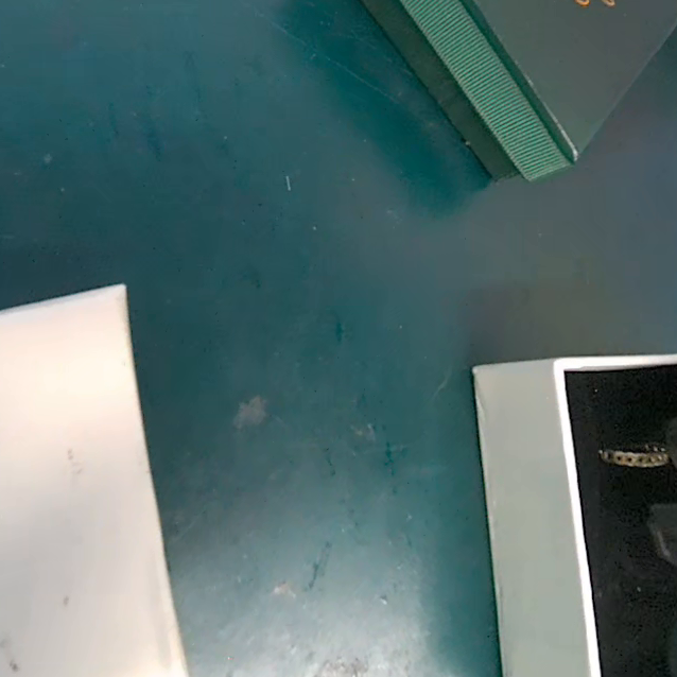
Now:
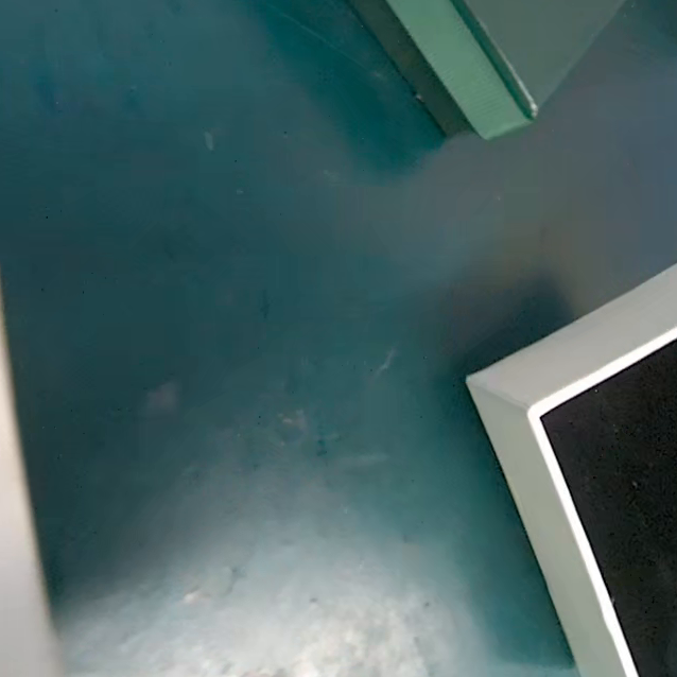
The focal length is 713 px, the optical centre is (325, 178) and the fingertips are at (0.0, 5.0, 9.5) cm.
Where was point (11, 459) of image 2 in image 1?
[140, 456]
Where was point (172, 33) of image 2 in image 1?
[256, 90]
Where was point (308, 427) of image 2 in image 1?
[376, 439]
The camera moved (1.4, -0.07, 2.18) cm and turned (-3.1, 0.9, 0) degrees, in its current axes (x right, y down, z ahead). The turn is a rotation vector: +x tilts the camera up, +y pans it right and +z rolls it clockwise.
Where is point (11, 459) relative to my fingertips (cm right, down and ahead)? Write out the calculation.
Match in image 1: (140, 456)
Lens distortion: small
Corrected for the turn = (140, 456) rotated by (3.1, -0.9, 0) degrees = (132, 413)
Disparity in x = 132 − 11 = 121 px
Pixels from centre = 132 − 325 = -193 px
Depth = (focal length × move right − pixels from centre × move ahead) ÷ disparity = (713 × 1.4 − (-193) × 2.18) ÷ 121 = (998.2 − (-420.74)) ÷ 121 = 1418.94 ÷ 121 = 11.7 cm
Right of the camera ≈ -5.2 cm
Down from the camera ≈ 4.3 cm
Offset = (right, down, depth) − fingertips = (-5.2, 4.3, 11.7) − (0.0, 5.0, 9.5) = (-5.2, -0.7, 2.2) cm
If I closed now, would that point be between the fingertips? no
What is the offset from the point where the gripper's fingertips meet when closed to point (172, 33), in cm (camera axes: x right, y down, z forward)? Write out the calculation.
Match in image 1: (256, 90)
Lens distortion: small
Corrected for the turn = (256, 90) rotated by (3.1, -0.9, 0) degrees = (244, 50)
Disparity in x = 244 − 172 = 72 px
Pixels from centre = 244 − 325 = -81 px
Depth = (focal length × move right − pixels from centre × move ahead) ÷ disparity = (713 × 1.4 − (-81) × 2.18) ÷ 72 = (998.2 − (-176.58)) ÷ 72 = 1174.78 ÷ 72 = 16.3 cm
Right of the camera ≈ -3.5 cm
Down from the camera ≈ -3.1 cm
Offset = (right, down, depth) − fingertips = (-3.5, -3.1, 16.3) − (0.0, 5.0, 9.5) = (-3.5, -8.1, 6.8) cm
If I closed now, would that point be between the fingertips? no
